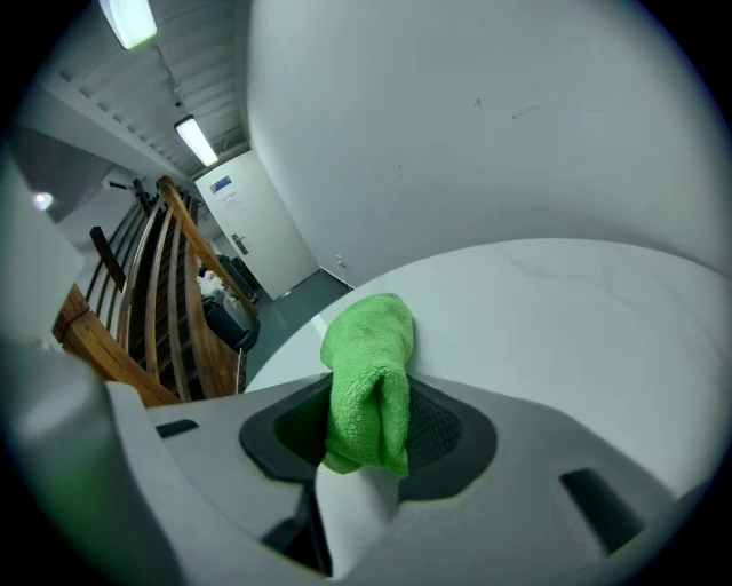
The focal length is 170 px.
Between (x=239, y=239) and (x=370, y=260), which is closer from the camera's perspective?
(x=370, y=260)

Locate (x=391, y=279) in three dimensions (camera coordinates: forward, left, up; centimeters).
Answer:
(26.4, -3.8, 1.2)

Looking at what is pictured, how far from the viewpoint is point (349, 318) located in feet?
0.38

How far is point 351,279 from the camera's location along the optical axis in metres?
1.49

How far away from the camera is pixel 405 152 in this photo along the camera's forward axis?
36.9 cm

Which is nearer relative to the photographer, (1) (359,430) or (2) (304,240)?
(1) (359,430)

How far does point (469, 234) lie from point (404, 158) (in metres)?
0.26

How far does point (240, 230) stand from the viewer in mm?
1975

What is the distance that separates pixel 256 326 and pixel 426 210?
2.26 meters

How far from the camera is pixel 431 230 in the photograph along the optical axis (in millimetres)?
470

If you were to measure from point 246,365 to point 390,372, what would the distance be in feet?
6.56

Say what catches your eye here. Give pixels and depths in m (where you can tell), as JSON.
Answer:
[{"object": "wooden railing", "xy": [150, 309]}, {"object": "cloth", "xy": [371, 366], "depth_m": 0.082}, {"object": "worktop", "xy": [572, 322]}]

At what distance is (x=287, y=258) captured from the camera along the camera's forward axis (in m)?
2.41

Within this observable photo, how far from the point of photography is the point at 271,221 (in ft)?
7.04

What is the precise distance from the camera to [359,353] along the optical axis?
0.303 feet

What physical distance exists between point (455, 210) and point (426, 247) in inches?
7.04

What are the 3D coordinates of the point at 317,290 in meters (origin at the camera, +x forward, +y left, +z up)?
(2.152, 0.642, -0.033)

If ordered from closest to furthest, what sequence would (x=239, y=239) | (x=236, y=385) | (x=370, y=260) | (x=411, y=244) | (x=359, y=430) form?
(x=359, y=430), (x=411, y=244), (x=370, y=260), (x=236, y=385), (x=239, y=239)
